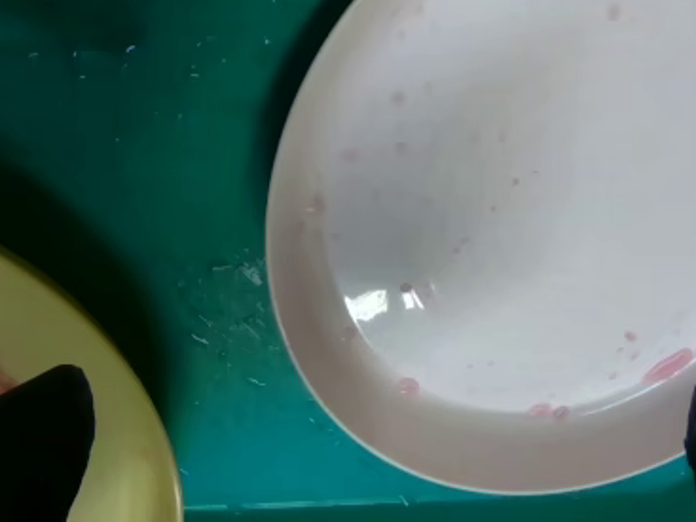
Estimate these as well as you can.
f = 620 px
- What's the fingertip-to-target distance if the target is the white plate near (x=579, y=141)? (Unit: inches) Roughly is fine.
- The fingertips are 4 in from the white plate near (x=579, y=141).
